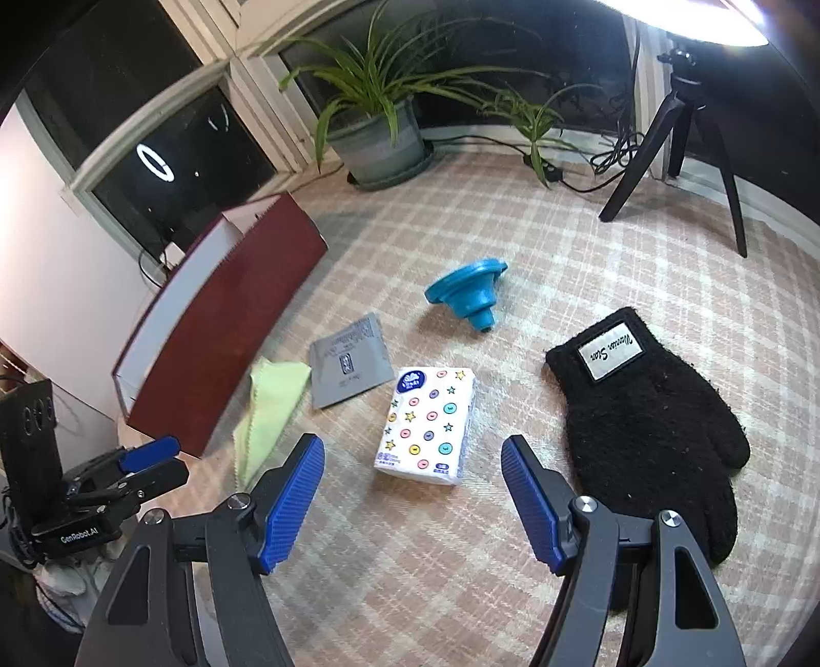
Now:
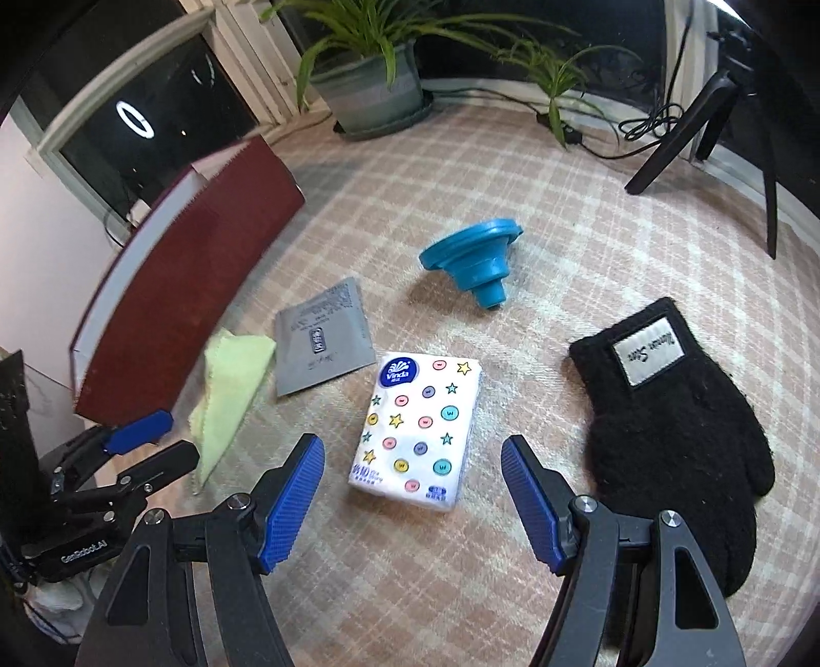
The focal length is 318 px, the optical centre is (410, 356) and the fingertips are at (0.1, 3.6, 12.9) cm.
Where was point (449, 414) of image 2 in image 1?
[450, 409]
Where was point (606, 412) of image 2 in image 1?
[576, 403]
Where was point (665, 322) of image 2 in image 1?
[623, 326]
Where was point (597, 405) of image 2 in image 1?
[569, 398]
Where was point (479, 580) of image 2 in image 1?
[482, 547]
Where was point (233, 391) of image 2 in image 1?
[275, 408]
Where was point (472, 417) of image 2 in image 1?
[469, 413]
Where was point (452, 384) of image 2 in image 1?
[451, 387]
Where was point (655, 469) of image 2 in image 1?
[622, 447]
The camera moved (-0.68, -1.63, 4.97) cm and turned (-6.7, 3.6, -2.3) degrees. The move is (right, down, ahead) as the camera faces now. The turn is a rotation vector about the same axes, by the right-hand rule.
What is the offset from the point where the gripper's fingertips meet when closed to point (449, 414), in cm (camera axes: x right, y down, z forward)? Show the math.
In image 1: (450, 409)
Lens distortion: small
With the camera's turn undone = (450, 409) rotated by (6.7, -3.6, 2.3) degrees = (428, 372)
Shift in y = 372 - 414 = -42 px
Pixels from centre = 372 - 356 = 16 px
Depth = (focal length × move down - pixels from centre × move ahead) / shift = (318 × (-1.63) - 16 × 4.97) / (-42) = (-518.34 - 79.52) / (-42) = -597.86 / (-42) = 14.2 cm
Right of the camera = (x - centre x) × depth / focal length = (449 - 410) × 14.2 / 318 = 1.7 cm
Down from the camera = (y - centre y) × depth / focal length = (414 - 356) × 14.2 / 318 = 2.6 cm
Offset = (right, down, depth) - fingertips = (1.7, 2.6, 14.2) - (0.1, 3.6, 12.9) = (1.6, -1.0, 1.3) cm
Would the fingertips close on that exact spot? maybe
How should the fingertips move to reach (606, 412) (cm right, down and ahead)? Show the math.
In image 1: (576, 403)
Lens distortion: too large to triangulate
Depth ≈ 13.3 cm
Right of the camera ≈ 9.6 cm
Down from the camera ≈ 2.7 cm
Offset = (right, down, depth) - fingertips = (9.6, 2.7, 13.3) - (0.1, 3.6, 12.9) = (9.5, -0.9, 0.4) cm
Would the fingertips close on that exact spot? no
